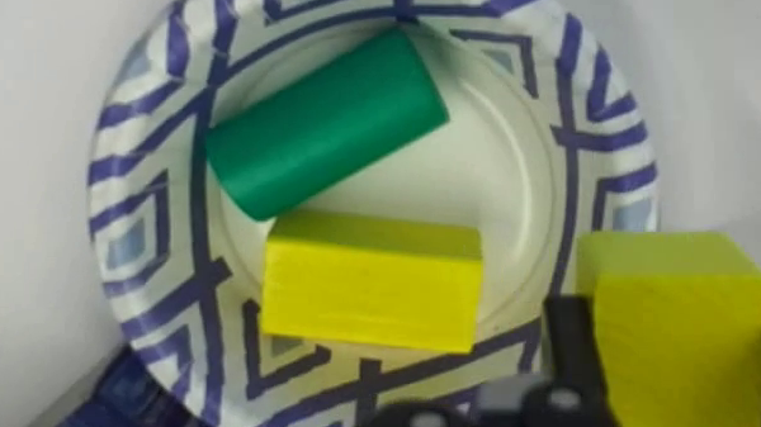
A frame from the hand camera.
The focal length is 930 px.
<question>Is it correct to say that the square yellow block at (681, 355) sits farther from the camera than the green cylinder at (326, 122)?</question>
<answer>no</answer>
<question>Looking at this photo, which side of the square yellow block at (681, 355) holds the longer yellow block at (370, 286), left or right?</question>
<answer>left</answer>
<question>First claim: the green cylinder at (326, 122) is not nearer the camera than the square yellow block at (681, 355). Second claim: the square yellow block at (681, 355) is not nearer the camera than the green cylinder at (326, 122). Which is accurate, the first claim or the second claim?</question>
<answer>the first claim</answer>
